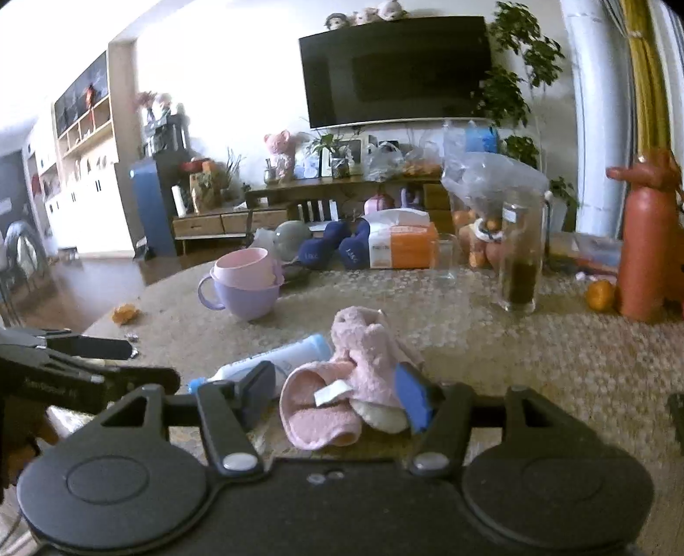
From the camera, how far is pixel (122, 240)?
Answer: Roughly 2.82m.
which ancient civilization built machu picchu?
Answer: the inca
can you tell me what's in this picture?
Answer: a robot gripper is at a cluttered living room table with a pink cloth, a bottle, stacked cups, a bag of fruit and a reddish bottle on it, with a tv on the wall behind.
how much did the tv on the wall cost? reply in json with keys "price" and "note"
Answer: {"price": null, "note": "can't tell the price from the photo"}
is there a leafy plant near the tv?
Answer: yes, there's a tall leafy plant beside it.
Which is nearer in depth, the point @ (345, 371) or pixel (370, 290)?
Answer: The point @ (345, 371) is closest.
